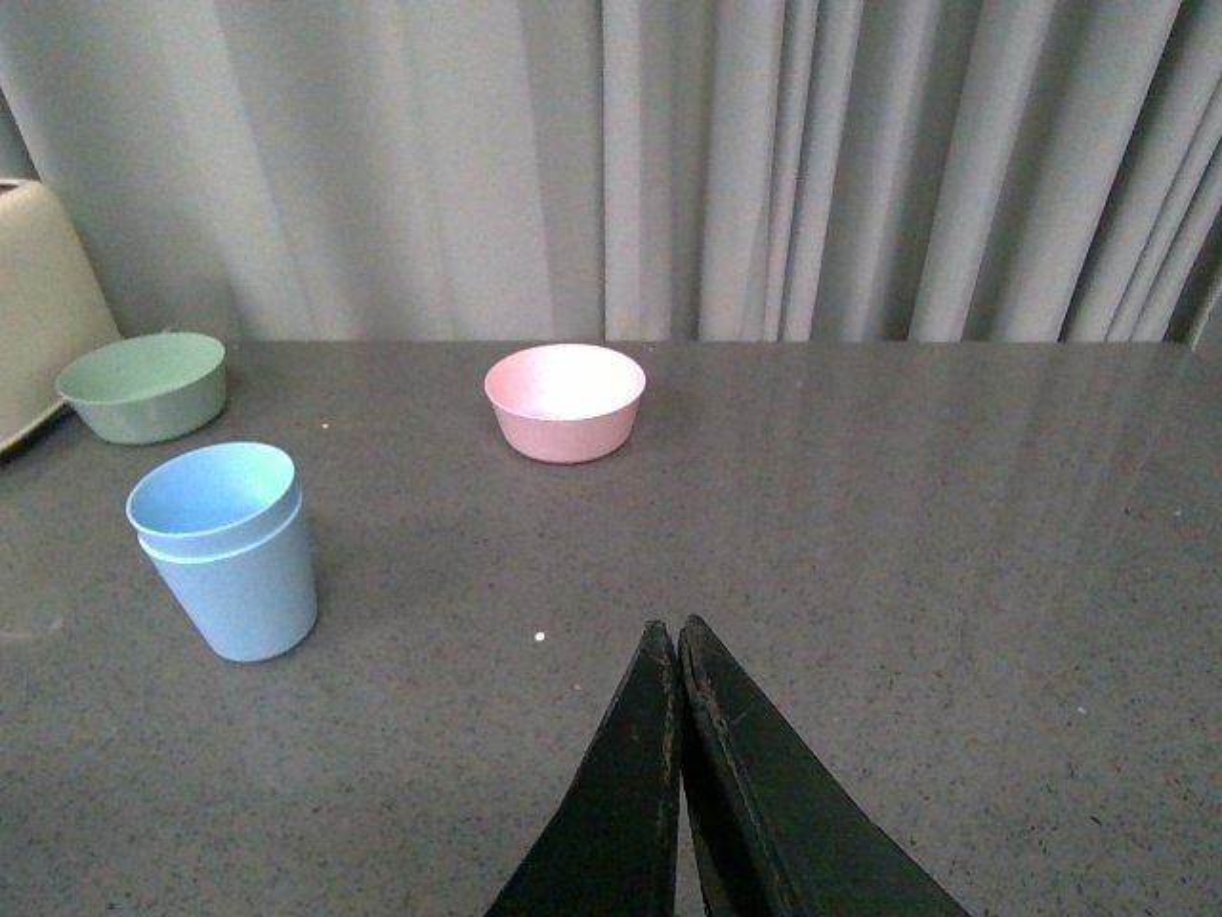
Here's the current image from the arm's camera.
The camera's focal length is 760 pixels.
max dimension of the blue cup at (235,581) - 11.5 centimetres
